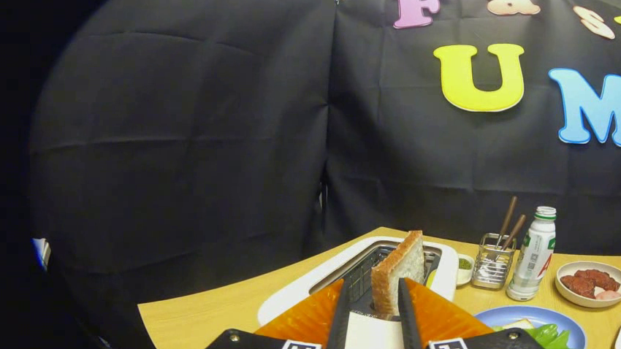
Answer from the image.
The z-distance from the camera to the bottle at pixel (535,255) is 9.5 inches.
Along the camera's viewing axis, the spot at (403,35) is 31.4 inches out.
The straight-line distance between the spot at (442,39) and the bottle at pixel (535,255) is 35.7 inches.
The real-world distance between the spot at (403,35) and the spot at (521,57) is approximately 19.6 inches.
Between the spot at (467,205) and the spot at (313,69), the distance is 34.5 inches.
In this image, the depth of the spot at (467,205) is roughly 24.6 inches.
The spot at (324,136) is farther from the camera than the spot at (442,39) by 14.4 inches.
